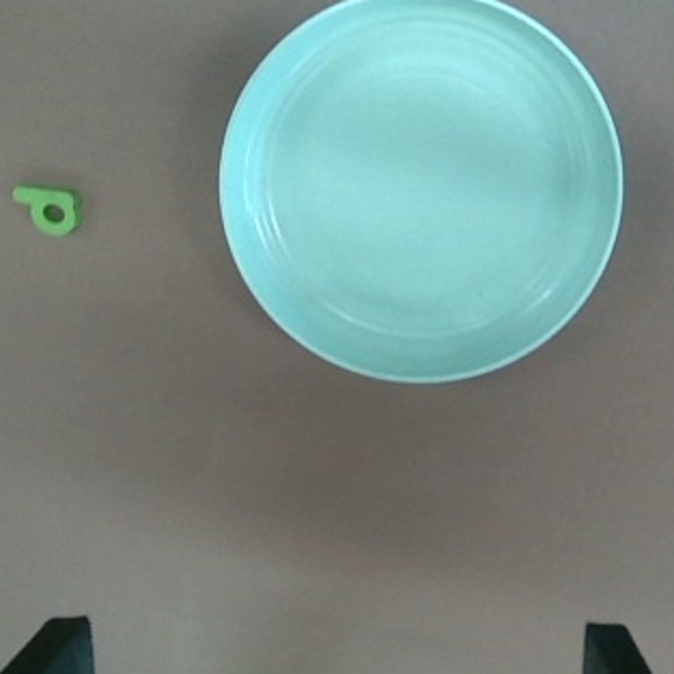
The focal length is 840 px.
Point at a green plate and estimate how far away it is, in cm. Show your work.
Position in the image: (420, 184)
Edge pixels: (218, 185), (623, 185)
Span in pixels = 623 - 218 = 405 px
True span: about 19.9 cm
Distance from the camera = focal length * true span / span in pixels = 840 * 19.9 / 405 = 41.3 cm
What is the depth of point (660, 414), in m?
0.483
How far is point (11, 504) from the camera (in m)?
0.524
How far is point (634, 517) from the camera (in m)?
0.511
